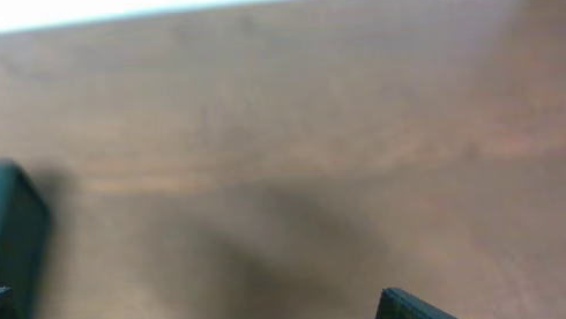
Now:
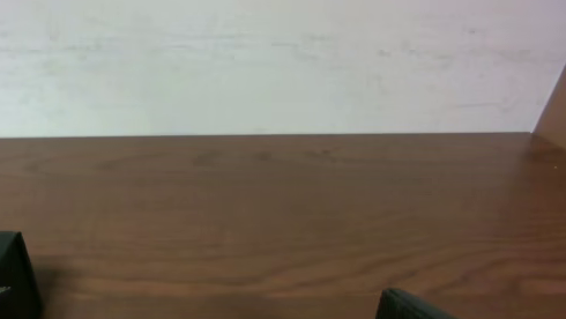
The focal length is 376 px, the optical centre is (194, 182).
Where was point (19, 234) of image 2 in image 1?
[18, 165]
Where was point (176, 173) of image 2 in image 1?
[156, 58]
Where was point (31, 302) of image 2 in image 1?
[42, 212]
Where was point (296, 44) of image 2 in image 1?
out of view
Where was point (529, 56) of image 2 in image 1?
out of view
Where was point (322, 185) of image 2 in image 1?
[307, 58]
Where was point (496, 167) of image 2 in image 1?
[490, 18]
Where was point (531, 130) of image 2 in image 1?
out of view
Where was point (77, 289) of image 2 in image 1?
[80, 193]
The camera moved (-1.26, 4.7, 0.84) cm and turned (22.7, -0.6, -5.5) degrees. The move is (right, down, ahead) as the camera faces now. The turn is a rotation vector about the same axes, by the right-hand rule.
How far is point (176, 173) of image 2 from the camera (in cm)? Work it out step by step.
In image 1: (156, 58)
Lens distortion: small
Corrected for the turn = (156, 58) rotated by (-22.7, 0.6, 5.5) degrees = (166, 208)
Disparity in y = 208 − 173 = 35 px
Pixels from centre = 208 − 182 = 26 px
Depth = (focal length × move down − pixels from centre × move ahead) ÷ disparity = (376 × 4.7 − 26 × 0.84) ÷ 35 = (1767.2 − 21.84) ÷ 35 = 1745.36 ÷ 35 = 49.9 cm
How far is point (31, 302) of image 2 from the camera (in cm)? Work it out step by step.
In image 1: (42, 212)
Lens distortion: small
Corrected for the turn = (42, 212) rotated by (-22.7, 0.6, 5.5) degrees = (20, 358)
Disparity in y = 358 − 302 = 56 px
Pixels from centre = 358 − 182 = 176 px
Depth = (focal length × move down − pixels from centre × move ahead) ÷ disparity = (376 × 4.7 − 176 × 0.84) ÷ 56 = (1767.2 − 147.84) ÷ 56 = 1619.36 ÷ 56 = 28.9 cm
